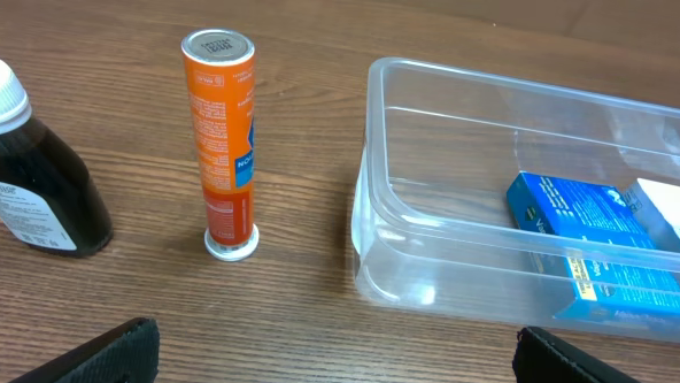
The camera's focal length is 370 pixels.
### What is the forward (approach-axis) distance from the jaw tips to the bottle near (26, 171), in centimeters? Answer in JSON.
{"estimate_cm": 8.8}

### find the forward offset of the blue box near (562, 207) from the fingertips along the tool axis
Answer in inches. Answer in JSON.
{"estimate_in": 6.6}

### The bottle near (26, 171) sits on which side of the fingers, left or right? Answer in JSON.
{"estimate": "left"}

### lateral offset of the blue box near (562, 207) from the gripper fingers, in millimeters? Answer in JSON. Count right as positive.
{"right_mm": 162}

